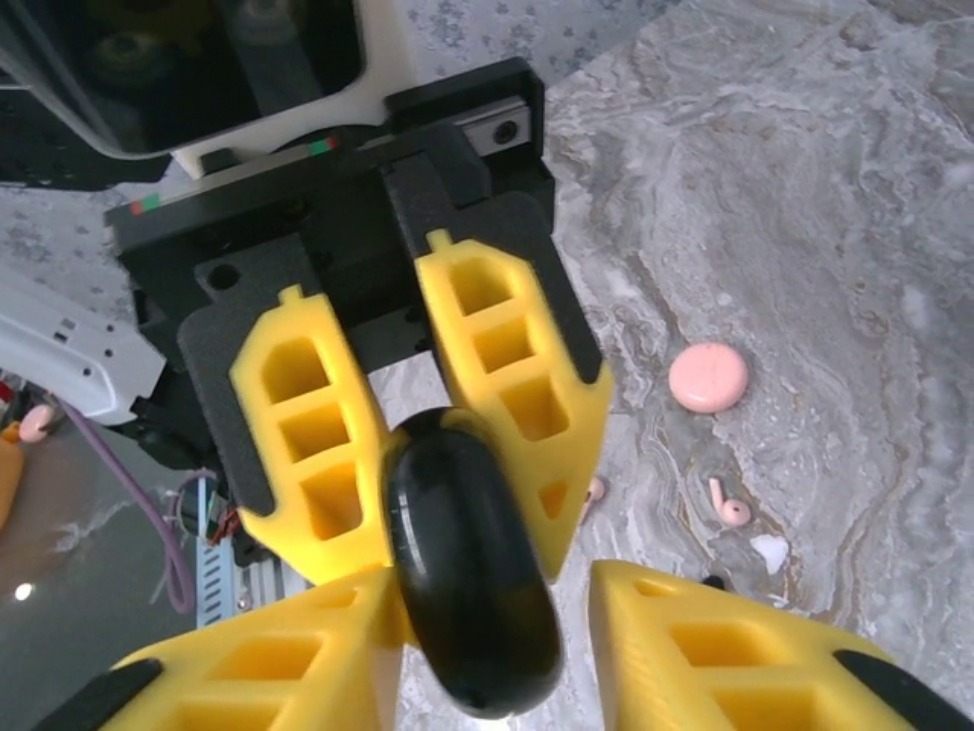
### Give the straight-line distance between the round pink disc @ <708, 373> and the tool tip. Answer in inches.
12.8 in.

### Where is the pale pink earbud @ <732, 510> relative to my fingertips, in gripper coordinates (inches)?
5.6 in to the right / 6.0 in down / 8.1 in forward.

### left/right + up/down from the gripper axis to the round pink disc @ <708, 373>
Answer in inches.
5.6 in to the right / 3.8 in down.

